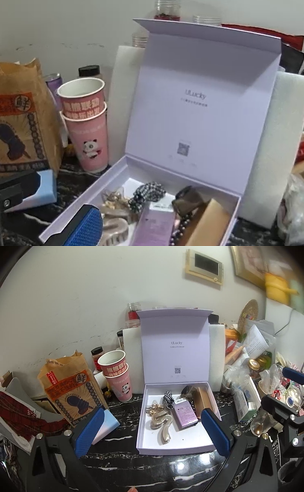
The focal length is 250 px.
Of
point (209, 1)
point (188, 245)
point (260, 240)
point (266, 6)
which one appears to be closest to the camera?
point (188, 245)

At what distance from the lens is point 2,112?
16.26 inches

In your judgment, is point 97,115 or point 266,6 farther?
point 266,6

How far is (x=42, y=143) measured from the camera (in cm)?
45.4

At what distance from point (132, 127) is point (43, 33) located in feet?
1.617

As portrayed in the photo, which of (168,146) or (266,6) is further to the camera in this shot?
(266,6)

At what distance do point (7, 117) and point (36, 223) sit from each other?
0.195 metres

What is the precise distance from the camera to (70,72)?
735mm

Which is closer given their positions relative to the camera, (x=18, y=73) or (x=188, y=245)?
(x=188, y=245)

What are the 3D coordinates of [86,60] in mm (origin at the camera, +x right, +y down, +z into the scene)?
(-195, -179, 697)

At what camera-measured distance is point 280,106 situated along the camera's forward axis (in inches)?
12.49

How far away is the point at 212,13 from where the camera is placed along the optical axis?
1.727 ft

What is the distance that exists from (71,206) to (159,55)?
282mm

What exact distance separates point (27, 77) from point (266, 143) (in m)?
0.397

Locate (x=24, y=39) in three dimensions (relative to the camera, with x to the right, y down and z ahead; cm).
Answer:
(-44.0, -27.6, 74.0)

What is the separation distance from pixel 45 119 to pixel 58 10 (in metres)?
0.386

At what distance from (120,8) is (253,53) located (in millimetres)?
394

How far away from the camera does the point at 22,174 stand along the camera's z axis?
0.153 metres

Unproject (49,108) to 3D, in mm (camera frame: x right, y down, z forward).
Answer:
(-209, -29, 479)

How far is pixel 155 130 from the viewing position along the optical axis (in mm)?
428

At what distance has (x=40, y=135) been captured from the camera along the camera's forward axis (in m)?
0.446

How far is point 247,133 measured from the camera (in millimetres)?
348

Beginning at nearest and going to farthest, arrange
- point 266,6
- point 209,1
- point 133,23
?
point 266,6 → point 209,1 → point 133,23
